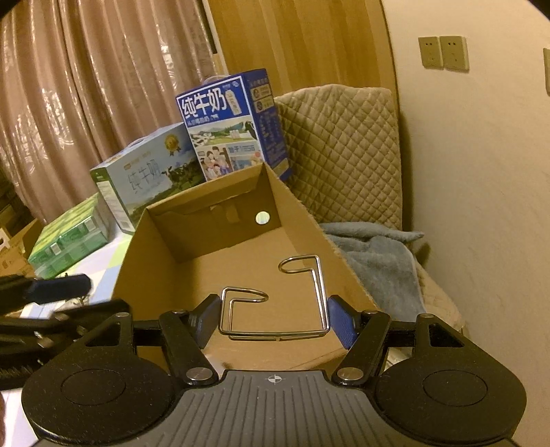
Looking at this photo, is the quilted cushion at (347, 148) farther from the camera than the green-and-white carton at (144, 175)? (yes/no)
Yes.

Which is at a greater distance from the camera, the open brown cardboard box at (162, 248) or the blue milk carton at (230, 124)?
The blue milk carton.

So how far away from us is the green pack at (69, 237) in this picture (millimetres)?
534mm.

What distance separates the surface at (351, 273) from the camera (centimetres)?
15.7cm.

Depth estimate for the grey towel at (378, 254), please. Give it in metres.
0.650m.

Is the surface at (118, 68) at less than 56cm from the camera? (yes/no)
No.

